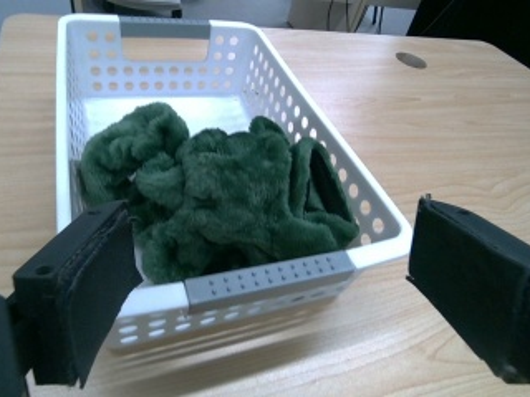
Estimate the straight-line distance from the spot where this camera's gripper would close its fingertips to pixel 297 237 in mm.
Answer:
78

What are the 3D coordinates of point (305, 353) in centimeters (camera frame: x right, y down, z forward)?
(2.4, 9.2, 21.6)

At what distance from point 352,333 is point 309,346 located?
1.24 inches

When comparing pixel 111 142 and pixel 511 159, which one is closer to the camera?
pixel 111 142

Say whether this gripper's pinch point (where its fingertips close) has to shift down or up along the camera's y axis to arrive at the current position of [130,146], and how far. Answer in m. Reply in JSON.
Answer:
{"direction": "up", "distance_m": 0.037}

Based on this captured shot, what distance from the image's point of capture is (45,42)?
37.6cm

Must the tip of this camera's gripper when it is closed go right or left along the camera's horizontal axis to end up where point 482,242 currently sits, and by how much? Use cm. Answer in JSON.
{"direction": "right", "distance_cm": 4.5}

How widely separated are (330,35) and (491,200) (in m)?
0.342

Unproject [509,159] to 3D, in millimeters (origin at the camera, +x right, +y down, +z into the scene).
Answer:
(274, -44, 426)

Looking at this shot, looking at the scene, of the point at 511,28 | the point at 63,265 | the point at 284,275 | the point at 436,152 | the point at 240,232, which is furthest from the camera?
the point at 511,28

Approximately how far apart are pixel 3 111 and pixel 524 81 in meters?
0.715

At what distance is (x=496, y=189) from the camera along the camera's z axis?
0.379m

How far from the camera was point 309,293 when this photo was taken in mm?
217

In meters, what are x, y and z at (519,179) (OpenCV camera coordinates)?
(0.268, -0.020, 0.402)

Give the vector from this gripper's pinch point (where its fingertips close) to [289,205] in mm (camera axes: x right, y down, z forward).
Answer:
(12, -3, 84)

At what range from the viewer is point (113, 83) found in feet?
1.045

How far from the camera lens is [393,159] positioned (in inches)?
14.68

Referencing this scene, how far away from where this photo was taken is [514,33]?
1.169 metres

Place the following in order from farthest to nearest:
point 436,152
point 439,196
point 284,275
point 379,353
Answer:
point 436,152
point 439,196
point 379,353
point 284,275

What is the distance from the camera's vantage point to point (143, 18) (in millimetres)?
297

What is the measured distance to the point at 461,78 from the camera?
557 millimetres

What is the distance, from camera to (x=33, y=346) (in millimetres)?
61

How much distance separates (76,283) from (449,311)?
3.25 inches

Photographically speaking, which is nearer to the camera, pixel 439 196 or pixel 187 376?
pixel 187 376

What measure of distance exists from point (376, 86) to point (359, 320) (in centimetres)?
33.4

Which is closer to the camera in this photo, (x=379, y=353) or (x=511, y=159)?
(x=379, y=353)

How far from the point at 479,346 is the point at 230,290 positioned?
9.2cm
